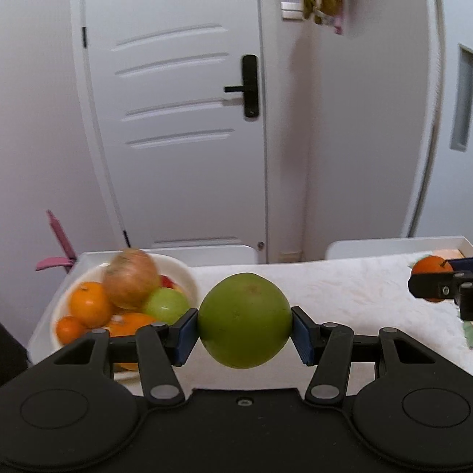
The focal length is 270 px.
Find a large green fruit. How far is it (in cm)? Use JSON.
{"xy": [245, 314], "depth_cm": 11.8}
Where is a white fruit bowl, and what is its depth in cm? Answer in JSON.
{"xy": [169, 266], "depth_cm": 36.1}
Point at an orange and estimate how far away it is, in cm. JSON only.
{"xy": [90, 304], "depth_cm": 27.7}
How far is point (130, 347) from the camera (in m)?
0.093
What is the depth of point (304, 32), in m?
0.808
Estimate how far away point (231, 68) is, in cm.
91.0
